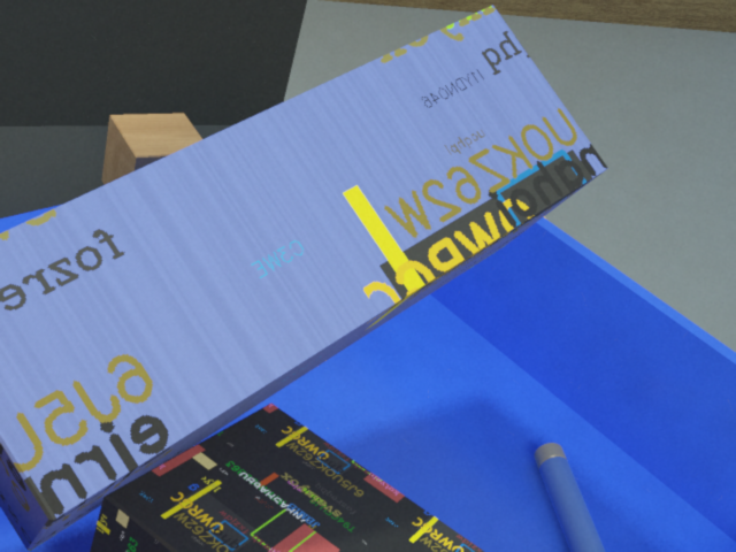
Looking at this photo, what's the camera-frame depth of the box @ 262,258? roughly 0.28 m
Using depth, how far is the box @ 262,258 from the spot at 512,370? roughly 0.24 m
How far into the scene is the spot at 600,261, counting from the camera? roughly 0.45 m
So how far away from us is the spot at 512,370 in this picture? roughly 0.49 m
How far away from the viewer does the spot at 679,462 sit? roughly 0.44 m
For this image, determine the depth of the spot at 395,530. roughly 0.30 m
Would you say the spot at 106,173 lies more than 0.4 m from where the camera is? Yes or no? yes
